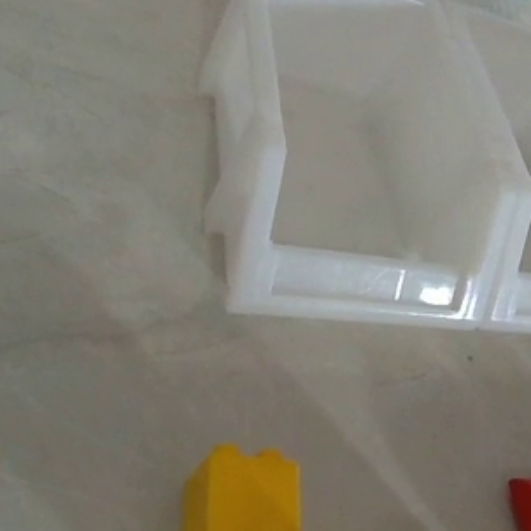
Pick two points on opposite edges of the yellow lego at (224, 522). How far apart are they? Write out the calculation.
True size: about 4.0 cm
Edges: (183, 522), (300, 522)
Size in the image = 300 - 183 = 117 px
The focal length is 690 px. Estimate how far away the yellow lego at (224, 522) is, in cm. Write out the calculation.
Distance = focal length * true size / size in the image = 690 * 4.0 / 117 = 23.6 cm
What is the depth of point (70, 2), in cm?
37.9
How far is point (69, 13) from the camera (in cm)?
37.3
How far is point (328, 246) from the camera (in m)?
0.345
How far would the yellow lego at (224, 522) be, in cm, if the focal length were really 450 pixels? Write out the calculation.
Distance = focal length * true size / size in the image = 450 * 4.0 / 117 = 15.4 cm
